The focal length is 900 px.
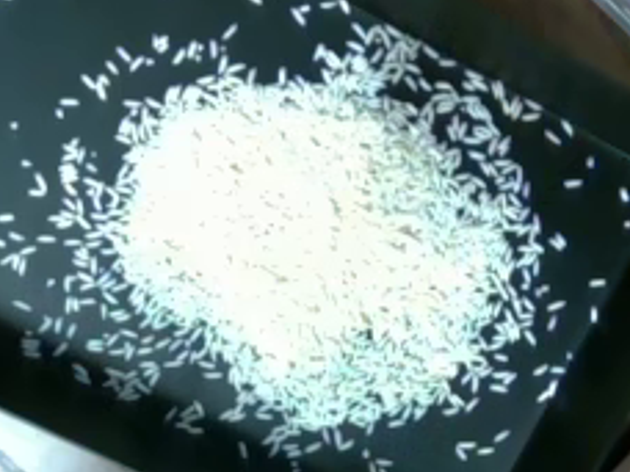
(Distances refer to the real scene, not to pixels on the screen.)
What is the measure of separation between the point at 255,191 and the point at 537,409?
13.6 cm

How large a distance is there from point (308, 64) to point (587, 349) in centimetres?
14.9

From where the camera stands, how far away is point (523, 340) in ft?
1.12

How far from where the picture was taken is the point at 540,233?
341mm

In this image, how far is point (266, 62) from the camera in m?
0.33

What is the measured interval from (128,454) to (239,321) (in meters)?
0.06

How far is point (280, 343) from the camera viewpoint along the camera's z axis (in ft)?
1.10

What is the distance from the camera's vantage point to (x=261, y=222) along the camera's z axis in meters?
0.33

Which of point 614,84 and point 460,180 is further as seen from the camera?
point 460,180

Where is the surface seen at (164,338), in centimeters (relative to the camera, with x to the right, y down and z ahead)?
(-5.6, 3.8, 33.2)

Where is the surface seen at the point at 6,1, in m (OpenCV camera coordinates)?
(-0.109, -0.082, 0.323)

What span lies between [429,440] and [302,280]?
0.261 ft

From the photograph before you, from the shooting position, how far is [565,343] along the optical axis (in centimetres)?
34.4

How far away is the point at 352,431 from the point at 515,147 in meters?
0.12

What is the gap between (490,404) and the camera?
0.34 metres

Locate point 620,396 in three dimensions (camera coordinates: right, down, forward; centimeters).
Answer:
(10.9, 5.8, 32.1)

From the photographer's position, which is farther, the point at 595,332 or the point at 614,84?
the point at 595,332

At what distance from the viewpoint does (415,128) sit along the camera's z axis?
335mm

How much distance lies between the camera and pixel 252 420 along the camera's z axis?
1.103ft

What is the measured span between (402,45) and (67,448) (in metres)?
0.20
